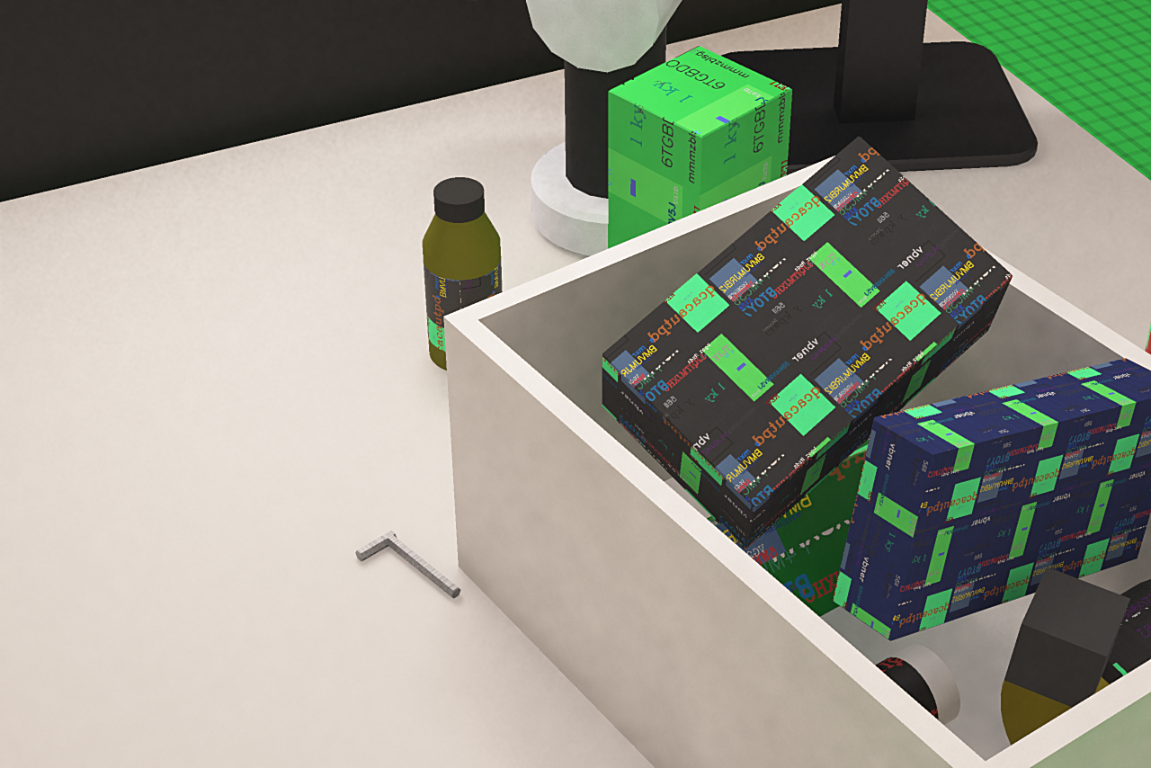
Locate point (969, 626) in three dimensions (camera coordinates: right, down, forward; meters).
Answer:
(0.208, 0.128, 1.074)

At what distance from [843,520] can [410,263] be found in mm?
446

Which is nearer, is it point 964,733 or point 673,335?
point 673,335

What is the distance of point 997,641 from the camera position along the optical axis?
1.065m

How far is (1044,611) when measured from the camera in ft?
2.954

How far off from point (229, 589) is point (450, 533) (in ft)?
0.414

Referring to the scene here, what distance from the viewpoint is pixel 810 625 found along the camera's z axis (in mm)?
840

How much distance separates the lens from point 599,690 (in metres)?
1.023

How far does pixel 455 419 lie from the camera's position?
1048 mm

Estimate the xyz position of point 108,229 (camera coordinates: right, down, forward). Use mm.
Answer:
(-318, -105, 1384)

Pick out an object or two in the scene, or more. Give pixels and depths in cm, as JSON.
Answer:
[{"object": "bottle", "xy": [458, 257], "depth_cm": 120.3}, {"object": "hex key", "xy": [410, 558], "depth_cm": 111.5}]

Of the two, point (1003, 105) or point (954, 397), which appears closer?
point (954, 397)

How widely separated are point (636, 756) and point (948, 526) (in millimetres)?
222

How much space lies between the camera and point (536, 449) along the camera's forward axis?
98.1 centimetres

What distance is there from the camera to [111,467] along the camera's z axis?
1187 mm

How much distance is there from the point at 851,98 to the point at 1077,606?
2.068 feet

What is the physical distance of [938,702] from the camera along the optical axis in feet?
3.245

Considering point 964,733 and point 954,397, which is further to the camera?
point 954,397
